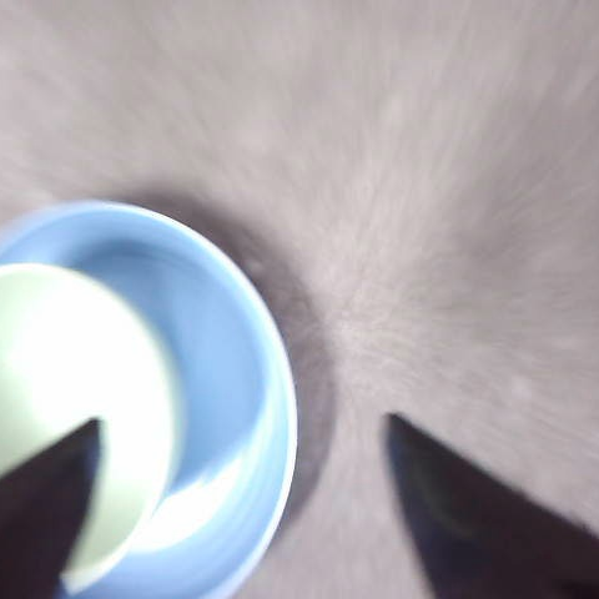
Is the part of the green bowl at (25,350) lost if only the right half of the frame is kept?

Yes.

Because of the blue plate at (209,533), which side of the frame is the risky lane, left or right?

Left.

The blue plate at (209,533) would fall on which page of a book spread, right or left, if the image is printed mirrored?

Right.

